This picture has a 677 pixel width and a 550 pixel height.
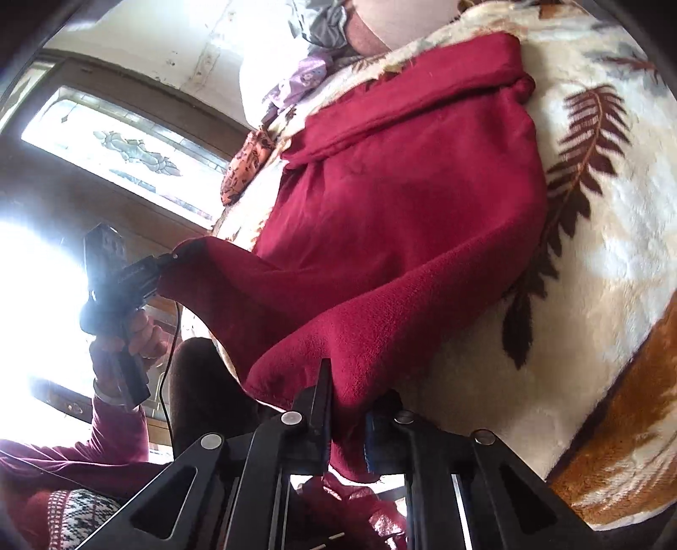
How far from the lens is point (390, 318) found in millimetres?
100

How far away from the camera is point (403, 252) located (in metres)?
0.15

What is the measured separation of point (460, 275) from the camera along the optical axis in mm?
97

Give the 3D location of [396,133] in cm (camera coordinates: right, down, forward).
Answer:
(5.7, -17.1, 22.2)

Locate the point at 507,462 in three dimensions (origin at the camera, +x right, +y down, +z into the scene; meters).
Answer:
(0.048, 0.046, 0.053)

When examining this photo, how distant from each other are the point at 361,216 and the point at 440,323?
12.2cm

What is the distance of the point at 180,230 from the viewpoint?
0.97m

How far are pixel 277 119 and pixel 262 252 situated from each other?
0.64 metres

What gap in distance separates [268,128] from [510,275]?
93.2 cm

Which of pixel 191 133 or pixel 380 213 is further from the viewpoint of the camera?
pixel 191 133

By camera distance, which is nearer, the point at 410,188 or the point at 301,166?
the point at 410,188

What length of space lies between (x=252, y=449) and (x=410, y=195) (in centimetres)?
17.2

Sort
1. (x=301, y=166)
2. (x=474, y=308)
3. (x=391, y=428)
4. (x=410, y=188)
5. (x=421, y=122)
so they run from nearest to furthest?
(x=391, y=428) < (x=474, y=308) < (x=410, y=188) < (x=421, y=122) < (x=301, y=166)

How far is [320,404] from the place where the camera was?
0.09 m

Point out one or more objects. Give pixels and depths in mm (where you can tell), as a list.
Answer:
- bright window (127, 148)
- blanket (614, 254)
- red garment (402, 191): 173 mm

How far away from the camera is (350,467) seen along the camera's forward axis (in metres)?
0.09

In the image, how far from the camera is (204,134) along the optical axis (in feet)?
3.14

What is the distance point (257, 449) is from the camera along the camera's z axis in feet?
0.21
